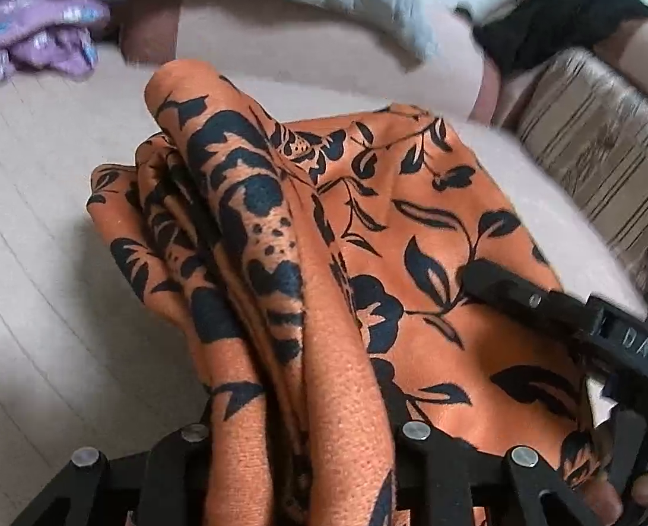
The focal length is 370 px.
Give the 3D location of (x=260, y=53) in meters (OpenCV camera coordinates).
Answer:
(-0.099, -0.348, 0.526)

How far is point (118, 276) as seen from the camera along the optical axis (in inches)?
8.46

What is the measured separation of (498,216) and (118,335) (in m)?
0.227

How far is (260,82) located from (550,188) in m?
0.630

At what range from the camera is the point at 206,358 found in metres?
0.084

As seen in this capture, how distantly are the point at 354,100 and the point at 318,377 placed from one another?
2.015ft

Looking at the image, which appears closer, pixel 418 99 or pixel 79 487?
pixel 79 487

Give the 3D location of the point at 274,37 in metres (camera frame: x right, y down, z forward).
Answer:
(-0.076, -0.372, 0.515)

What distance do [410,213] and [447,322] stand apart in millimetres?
63

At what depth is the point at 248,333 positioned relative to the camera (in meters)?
0.084

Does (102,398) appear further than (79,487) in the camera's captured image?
Yes

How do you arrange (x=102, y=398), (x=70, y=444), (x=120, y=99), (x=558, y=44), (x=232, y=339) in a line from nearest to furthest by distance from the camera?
(x=232, y=339) < (x=70, y=444) < (x=102, y=398) < (x=120, y=99) < (x=558, y=44)

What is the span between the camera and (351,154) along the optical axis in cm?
20.7

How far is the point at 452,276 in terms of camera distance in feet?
0.562

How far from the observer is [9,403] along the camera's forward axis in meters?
0.132

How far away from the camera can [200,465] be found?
2.81 inches

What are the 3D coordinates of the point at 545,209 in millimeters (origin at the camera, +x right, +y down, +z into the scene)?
(404, -98, 570)

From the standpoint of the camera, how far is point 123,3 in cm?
43.1

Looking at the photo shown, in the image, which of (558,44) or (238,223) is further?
(558,44)

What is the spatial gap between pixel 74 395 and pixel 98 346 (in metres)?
0.034

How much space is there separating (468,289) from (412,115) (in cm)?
12.7

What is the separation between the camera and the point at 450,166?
20.4 cm

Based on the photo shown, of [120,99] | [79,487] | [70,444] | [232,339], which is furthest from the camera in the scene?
[120,99]
